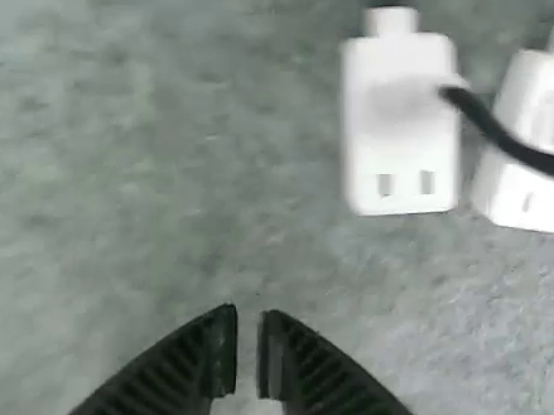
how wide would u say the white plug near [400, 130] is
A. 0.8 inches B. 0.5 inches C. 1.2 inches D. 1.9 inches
C

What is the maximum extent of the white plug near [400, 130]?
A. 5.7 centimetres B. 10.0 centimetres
A

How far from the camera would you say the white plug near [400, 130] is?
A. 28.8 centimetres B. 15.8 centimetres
B

